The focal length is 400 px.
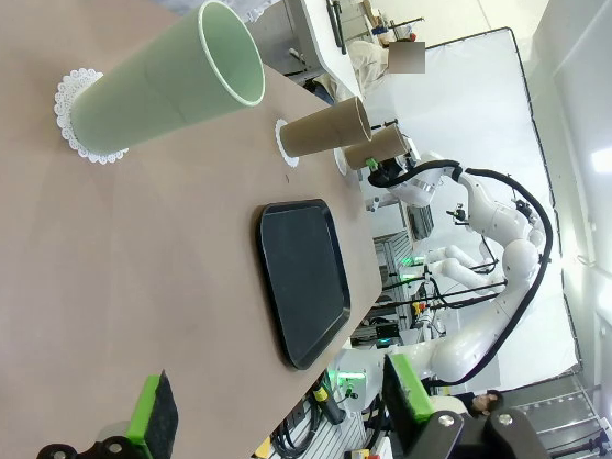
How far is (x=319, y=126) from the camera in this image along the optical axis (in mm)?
716

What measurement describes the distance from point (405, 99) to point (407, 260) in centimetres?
169.6

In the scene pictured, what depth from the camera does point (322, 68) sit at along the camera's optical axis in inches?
52.90

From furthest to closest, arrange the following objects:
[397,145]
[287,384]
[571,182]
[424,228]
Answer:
1. [571,182]
2. [424,228]
3. [397,145]
4. [287,384]

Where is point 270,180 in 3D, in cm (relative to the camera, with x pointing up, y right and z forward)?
(8.1, -5.7, 65.2)

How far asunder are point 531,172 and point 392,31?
228.1 centimetres

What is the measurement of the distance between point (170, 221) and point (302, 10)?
119.0 centimetres

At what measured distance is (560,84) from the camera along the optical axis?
343.6cm

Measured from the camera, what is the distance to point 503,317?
3.227ft

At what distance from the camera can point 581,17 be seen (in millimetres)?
2616

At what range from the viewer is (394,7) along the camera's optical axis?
14.013 feet

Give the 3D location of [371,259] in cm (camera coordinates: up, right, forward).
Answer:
(-9.3, 20.4, 121.8)

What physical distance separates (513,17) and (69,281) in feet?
16.669

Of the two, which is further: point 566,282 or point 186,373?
point 566,282

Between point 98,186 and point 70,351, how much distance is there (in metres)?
0.146

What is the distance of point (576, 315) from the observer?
354.2cm

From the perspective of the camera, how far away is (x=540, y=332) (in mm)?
3290

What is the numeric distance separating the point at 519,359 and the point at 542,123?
240.8 centimetres

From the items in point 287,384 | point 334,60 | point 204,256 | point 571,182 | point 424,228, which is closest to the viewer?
point 204,256

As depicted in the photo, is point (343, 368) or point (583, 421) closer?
point (343, 368)

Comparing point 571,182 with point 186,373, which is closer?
point 186,373

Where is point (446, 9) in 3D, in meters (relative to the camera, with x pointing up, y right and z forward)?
(2.626, 1.725, 4.087)

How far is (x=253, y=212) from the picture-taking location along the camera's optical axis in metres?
0.576
